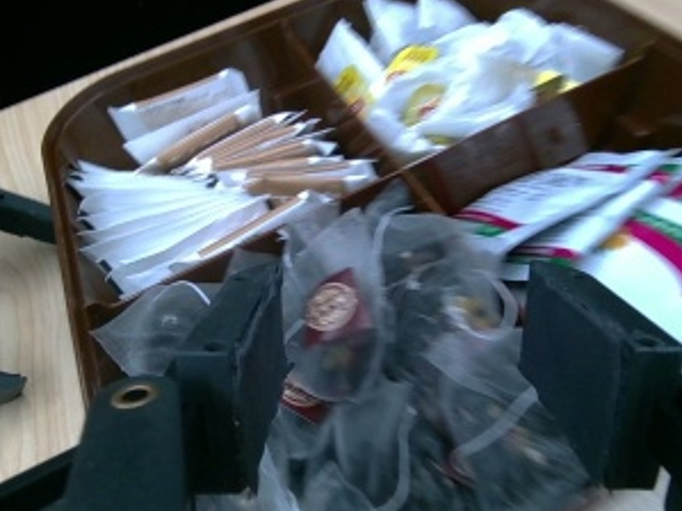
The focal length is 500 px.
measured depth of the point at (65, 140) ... 23 cm.
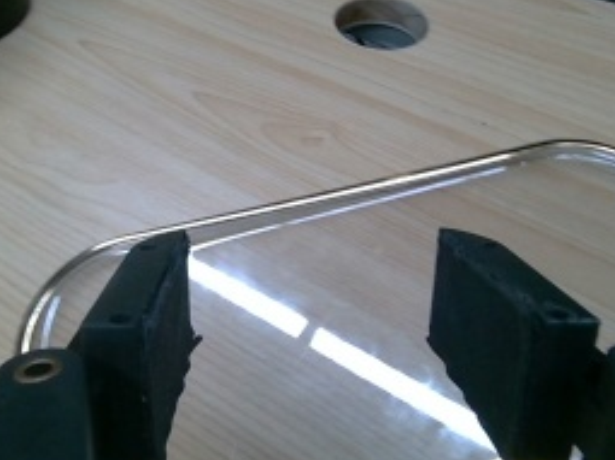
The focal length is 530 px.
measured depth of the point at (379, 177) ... 22 cm.
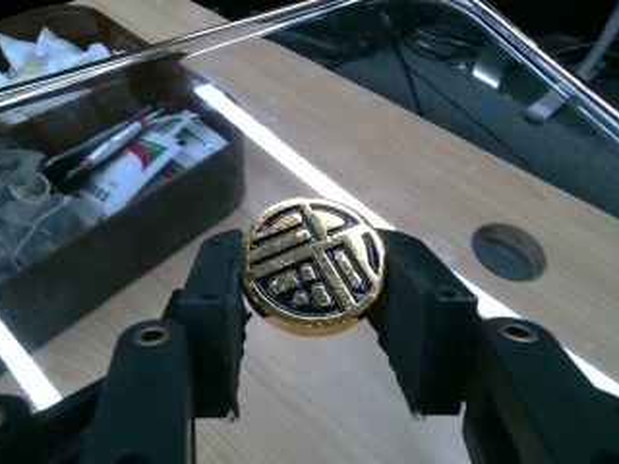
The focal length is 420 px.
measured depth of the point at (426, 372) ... 8 cm.
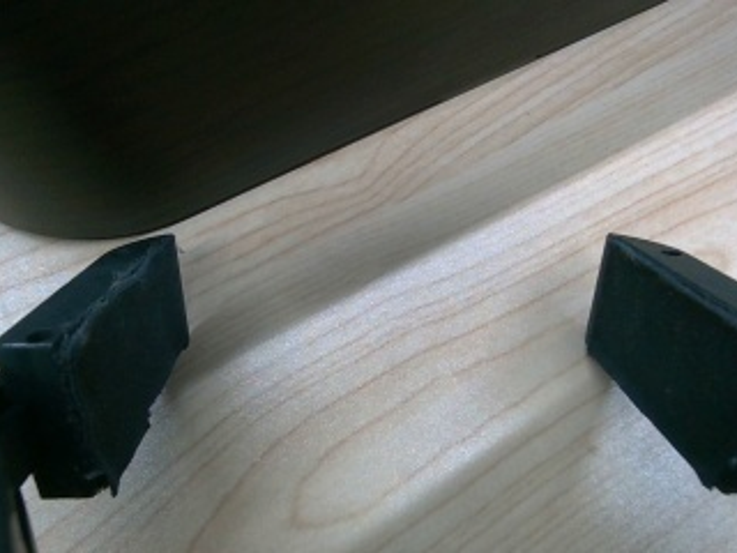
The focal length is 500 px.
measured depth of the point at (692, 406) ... 7 cm.
